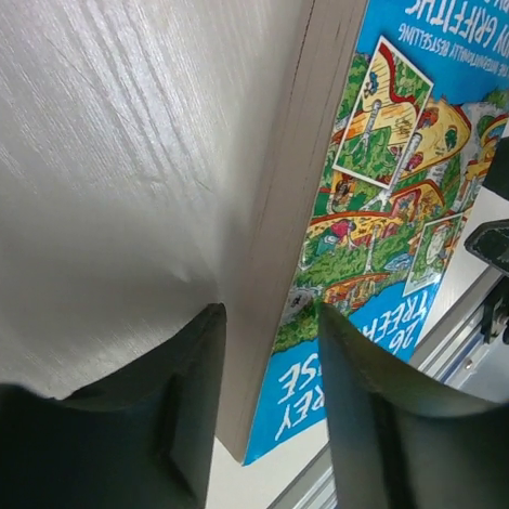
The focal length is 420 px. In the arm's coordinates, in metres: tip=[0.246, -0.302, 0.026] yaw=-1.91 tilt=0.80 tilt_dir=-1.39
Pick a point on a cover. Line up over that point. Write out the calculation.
Cover: at (441, 65)
Where the gripper would land: (270, 315)
Error right in the picture: about 0.069 m
Error up in the picture: about 0.076 m
Picture right, in the arm's axes = (cos(yaw), sin(yaw)) = (cos(-1.91), sin(-1.91)) = (-0.333, -0.943)
Picture up, in the arm's axes = (-sin(yaw), cos(yaw)) = (0.943, -0.333)
Move = error right * picture right + error up * picture up = 0.069 * (-0.333, -0.943) + 0.076 * (0.943, -0.333) = (0.049, -0.090) m
Goal = tip + move = (0.246, -0.302) + (0.049, -0.090) = (0.295, -0.392) m
Distance to move = sqrt(0.049^2 + (-0.090)^2) = 0.102 m
Already lined up (within 0.02 m)? 0.102 >= 0.02, so no
